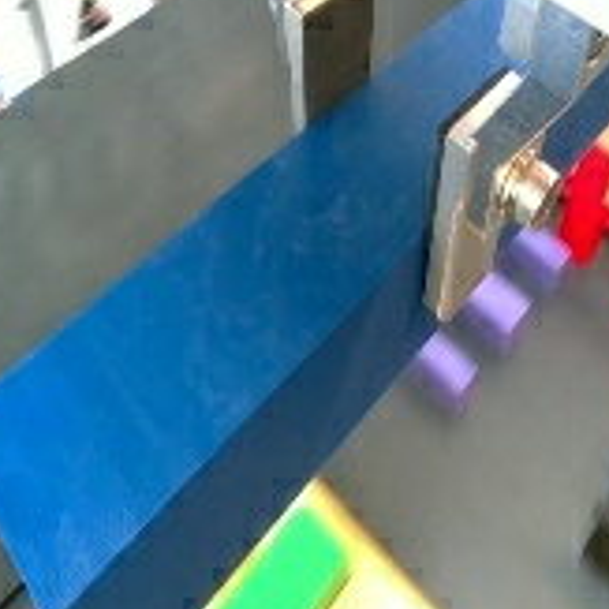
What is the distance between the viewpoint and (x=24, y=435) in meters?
0.113

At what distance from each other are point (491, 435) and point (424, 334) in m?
0.320

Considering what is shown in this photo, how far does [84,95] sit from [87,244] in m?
0.081

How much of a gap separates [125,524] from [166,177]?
383 millimetres

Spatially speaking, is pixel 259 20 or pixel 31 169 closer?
pixel 31 169

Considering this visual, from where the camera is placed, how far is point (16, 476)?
4.29 inches

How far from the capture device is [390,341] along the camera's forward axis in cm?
14.7

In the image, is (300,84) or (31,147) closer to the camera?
(300,84)

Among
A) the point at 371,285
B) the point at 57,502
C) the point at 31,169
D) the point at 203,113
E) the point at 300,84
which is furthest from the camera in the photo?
the point at 203,113

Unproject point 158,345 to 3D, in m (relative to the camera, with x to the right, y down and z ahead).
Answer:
(-0.030, 0.006, 0.123)

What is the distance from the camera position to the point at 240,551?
135mm

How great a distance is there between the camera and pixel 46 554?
0.102 m

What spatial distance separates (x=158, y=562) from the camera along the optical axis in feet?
0.366

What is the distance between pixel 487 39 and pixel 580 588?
12.74 inches

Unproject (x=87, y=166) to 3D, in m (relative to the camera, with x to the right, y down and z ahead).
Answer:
(-0.155, -0.075, 0.437)

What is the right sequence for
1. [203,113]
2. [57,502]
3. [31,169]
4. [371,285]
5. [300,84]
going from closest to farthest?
[57,502]
[371,285]
[300,84]
[31,169]
[203,113]

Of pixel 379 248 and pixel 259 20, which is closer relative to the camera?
pixel 379 248

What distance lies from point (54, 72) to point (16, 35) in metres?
0.145

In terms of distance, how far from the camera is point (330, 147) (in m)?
0.155

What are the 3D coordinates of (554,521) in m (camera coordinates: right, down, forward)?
(0.183, 0.119, 0.410)

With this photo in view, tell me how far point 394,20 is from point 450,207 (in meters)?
0.494

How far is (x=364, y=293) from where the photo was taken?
0.130 metres

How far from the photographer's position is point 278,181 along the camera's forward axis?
0.486 ft
